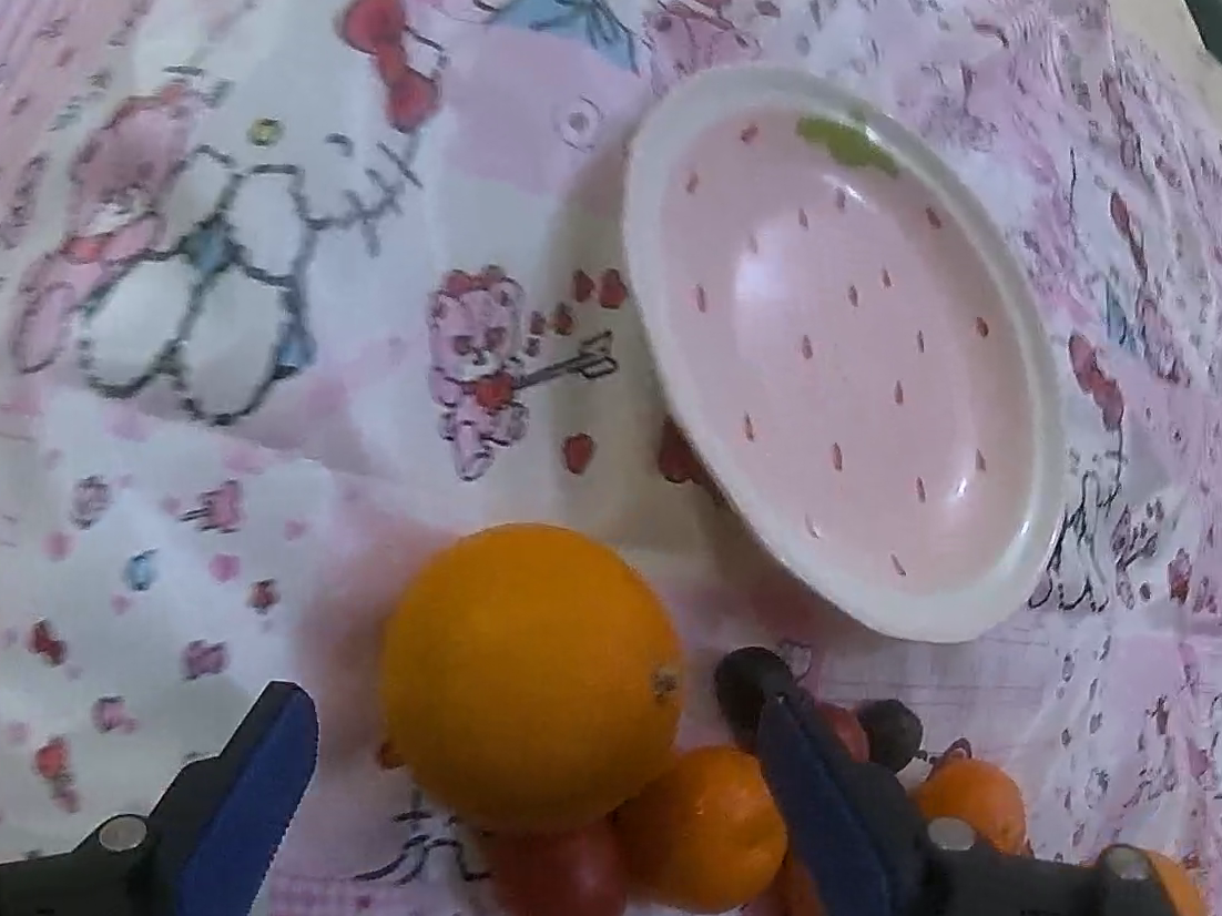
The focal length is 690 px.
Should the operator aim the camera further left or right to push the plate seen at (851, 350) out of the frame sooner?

left

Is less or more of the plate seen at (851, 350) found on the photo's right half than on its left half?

more

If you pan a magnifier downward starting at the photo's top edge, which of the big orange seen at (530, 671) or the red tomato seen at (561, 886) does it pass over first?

the big orange

